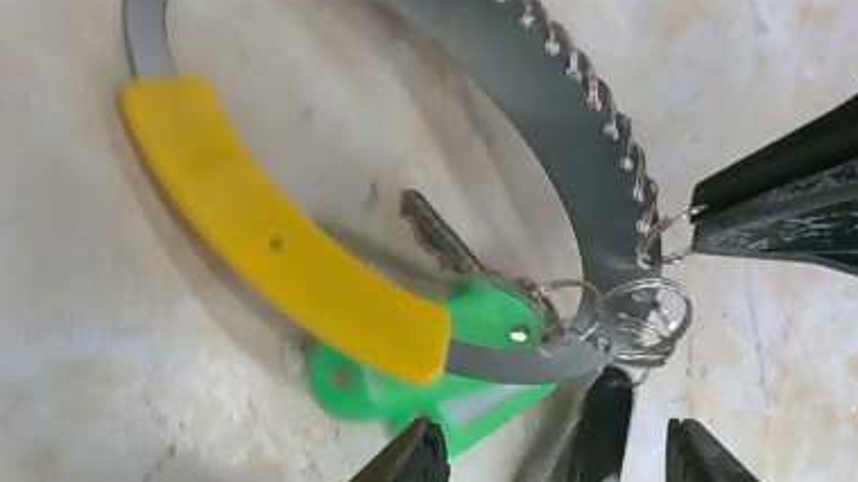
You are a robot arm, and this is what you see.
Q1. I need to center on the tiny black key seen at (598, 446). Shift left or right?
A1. Right.

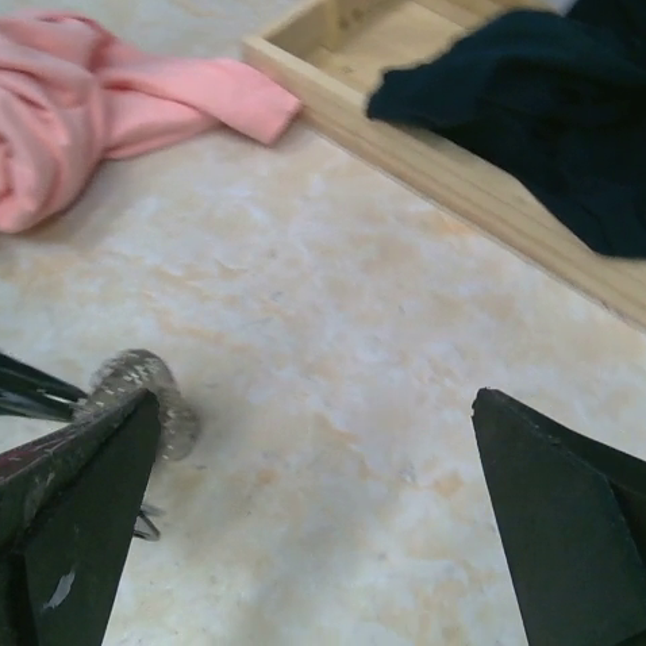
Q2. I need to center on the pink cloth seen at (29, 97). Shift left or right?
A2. Left.

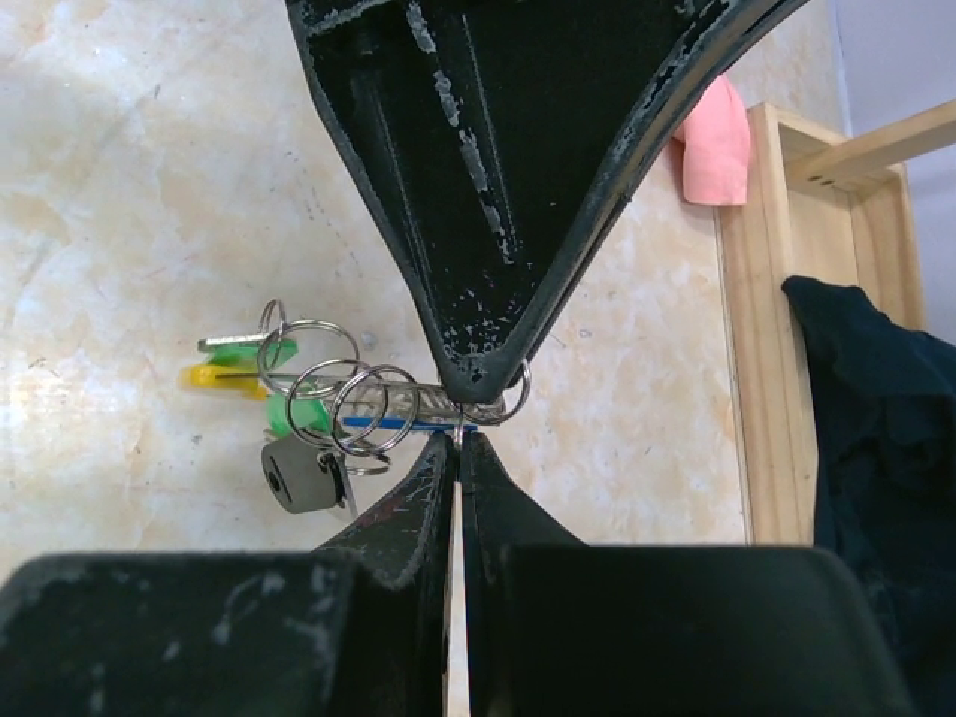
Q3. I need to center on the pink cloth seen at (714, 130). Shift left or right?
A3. Right.

